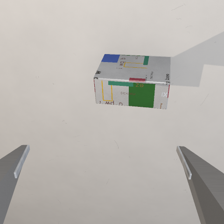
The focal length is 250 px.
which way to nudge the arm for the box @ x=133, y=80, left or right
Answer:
right
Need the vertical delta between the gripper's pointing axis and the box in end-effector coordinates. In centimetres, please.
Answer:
up by 1.6
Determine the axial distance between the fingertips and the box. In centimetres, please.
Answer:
8.6
